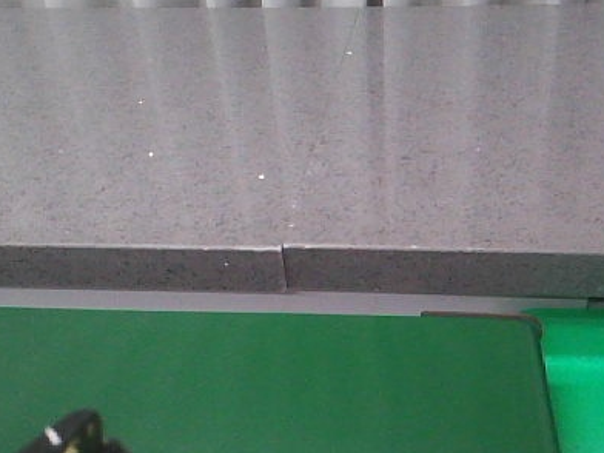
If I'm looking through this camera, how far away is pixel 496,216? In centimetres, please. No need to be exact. About 57 centimetres.
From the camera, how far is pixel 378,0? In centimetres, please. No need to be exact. Maybe 113 centimetres.
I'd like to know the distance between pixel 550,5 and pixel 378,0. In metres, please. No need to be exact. 0.25 metres
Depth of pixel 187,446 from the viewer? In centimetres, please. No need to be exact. It's about 43 centimetres away.
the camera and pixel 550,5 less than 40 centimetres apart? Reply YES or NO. NO
